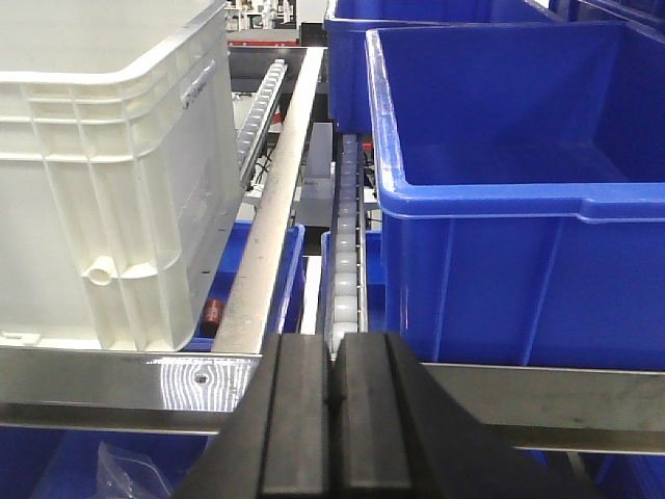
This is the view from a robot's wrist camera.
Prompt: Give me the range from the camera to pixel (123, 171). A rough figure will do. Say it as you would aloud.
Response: thirty-three centimetres

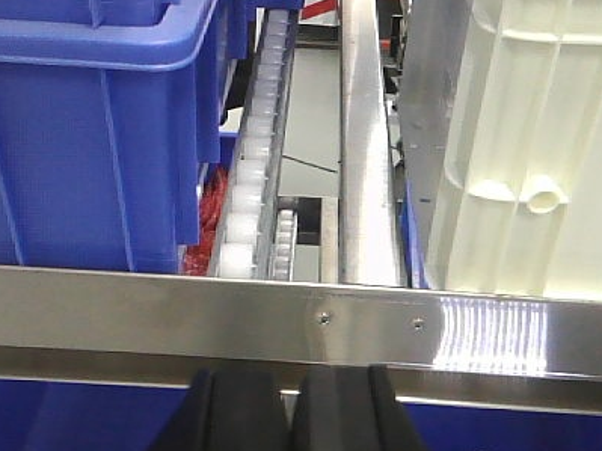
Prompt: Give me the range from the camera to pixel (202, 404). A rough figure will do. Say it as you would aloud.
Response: ten centimetres

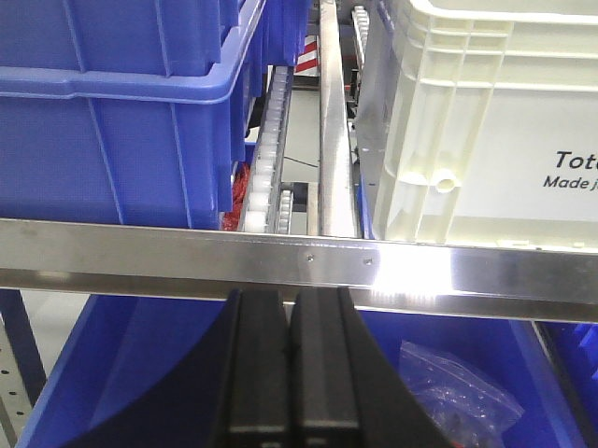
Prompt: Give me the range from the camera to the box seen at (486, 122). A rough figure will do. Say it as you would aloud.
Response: thirty-seven centimetres

